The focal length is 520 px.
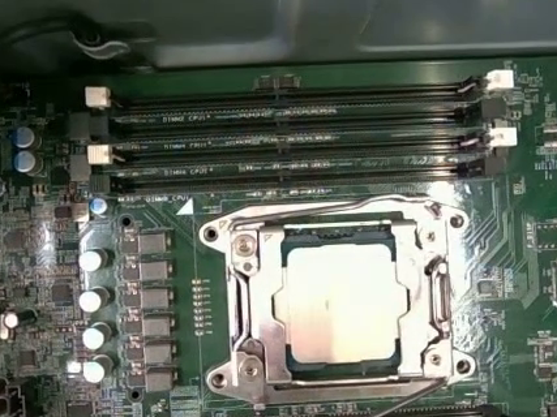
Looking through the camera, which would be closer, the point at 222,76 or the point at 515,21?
the point at 515,21

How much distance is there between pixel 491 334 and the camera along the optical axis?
0.20m

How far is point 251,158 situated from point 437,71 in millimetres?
79

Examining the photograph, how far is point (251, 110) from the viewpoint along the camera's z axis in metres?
0.20

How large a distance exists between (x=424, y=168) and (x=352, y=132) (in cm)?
3.1

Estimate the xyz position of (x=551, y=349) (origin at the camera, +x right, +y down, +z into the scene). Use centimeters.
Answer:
(10.6, 5.5, 20.0)

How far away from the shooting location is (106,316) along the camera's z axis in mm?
193

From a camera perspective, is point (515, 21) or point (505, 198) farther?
point (505, 198)

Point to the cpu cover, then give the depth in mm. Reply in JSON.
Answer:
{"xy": [256, 301], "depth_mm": 190}

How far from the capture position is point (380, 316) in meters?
0.19

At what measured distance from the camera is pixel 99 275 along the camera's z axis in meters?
0.19

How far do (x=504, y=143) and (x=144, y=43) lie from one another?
0.13 m

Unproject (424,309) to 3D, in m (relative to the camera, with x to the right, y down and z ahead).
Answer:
(0.054, 0.038, 0.192)

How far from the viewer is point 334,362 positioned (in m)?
0.19

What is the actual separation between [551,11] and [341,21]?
6.7cm

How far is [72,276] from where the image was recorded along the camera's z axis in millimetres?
193

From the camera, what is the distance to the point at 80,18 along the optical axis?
0.16 metres
